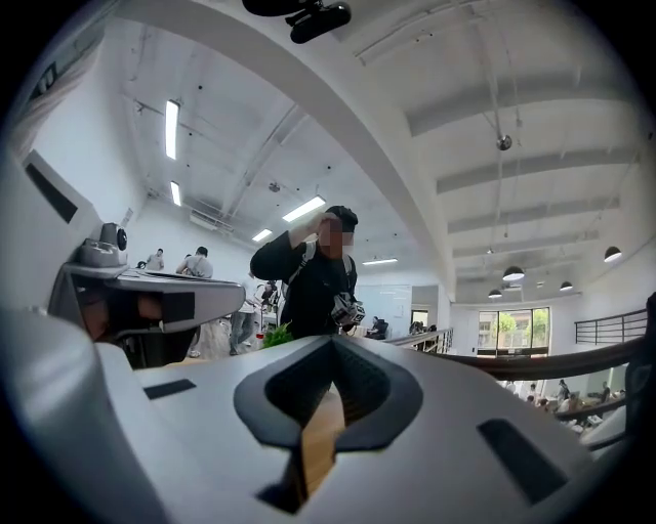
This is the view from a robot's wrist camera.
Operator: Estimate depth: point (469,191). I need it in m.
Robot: 2.477 meters
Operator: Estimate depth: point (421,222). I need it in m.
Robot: 1.513 meters
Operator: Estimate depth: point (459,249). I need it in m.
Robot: 4.415 meters
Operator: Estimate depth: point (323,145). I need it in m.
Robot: 2.318 meters
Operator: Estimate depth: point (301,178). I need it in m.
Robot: 3.150 meters
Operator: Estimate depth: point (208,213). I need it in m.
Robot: 4.330 meters
